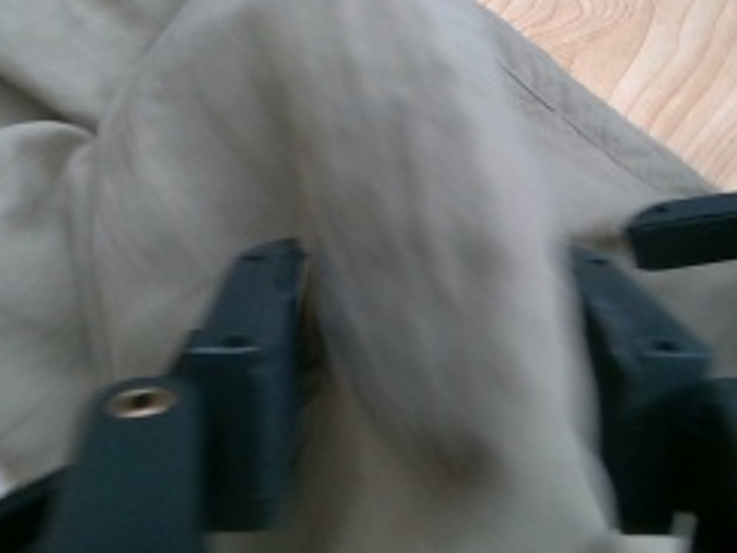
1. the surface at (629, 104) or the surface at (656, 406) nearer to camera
surface at (656, 406)
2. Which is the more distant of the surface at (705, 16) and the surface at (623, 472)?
surface at (705, 16)
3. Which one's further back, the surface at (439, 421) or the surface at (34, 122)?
surface at (34, 122)
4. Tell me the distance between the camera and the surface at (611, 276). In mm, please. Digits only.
95
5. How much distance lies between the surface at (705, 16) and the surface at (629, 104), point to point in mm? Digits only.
106
